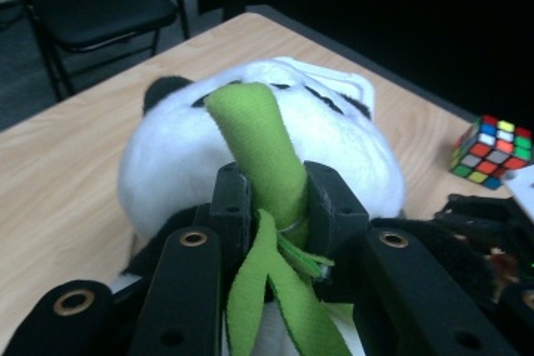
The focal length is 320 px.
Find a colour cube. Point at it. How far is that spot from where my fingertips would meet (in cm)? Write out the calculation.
Where the fingertips would meet: pixel (272, 199), depth ~ 11.4 cm
Colour cube: pixel (493, 147), depth ~ 35.0 cm
Forward = object depth - fingertip depth = 35.0 - 11.4 = 23.6 cm
Right of the fingertips ~ 26.3 cm
Down from the fingertips ~ -4.1 cm
Total distance = sqrt(forward**2 + right**2 + down**2) = sqrt(23.6**2 + 26.3**2 + (-4.1)**2) = 35.6 cm
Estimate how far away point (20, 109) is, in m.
1.275
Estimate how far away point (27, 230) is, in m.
0.314
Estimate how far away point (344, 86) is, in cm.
47.3
